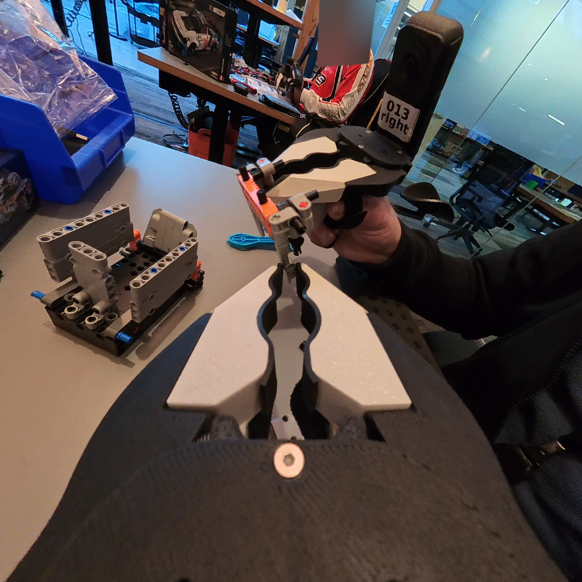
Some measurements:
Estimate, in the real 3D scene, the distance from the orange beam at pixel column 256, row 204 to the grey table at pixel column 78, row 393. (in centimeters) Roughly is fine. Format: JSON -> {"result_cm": 18}
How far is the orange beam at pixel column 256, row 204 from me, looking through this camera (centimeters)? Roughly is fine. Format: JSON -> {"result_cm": 14}
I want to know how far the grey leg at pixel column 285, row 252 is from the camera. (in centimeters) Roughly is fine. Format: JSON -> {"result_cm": 13}
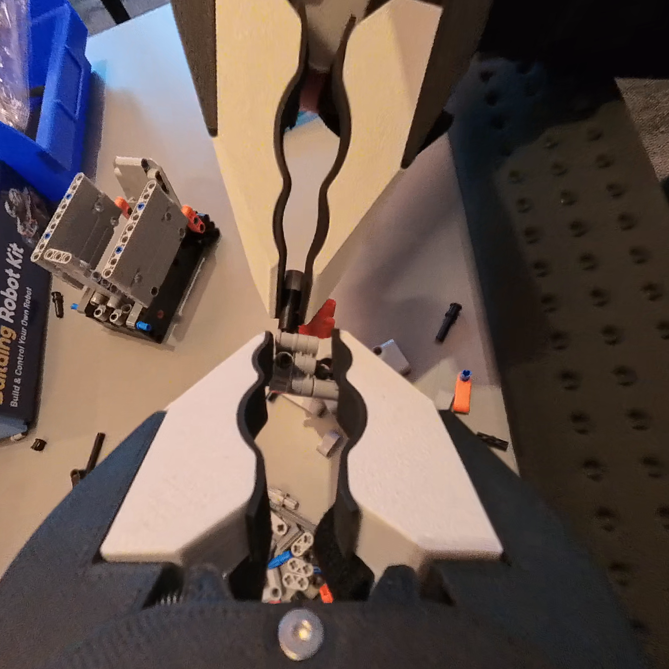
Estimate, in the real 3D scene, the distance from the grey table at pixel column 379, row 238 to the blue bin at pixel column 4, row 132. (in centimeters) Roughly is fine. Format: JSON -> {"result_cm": 31}
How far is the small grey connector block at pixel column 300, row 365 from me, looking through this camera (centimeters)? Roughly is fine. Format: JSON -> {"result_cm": 14}
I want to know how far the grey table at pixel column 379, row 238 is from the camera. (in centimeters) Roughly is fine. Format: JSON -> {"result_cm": 28}
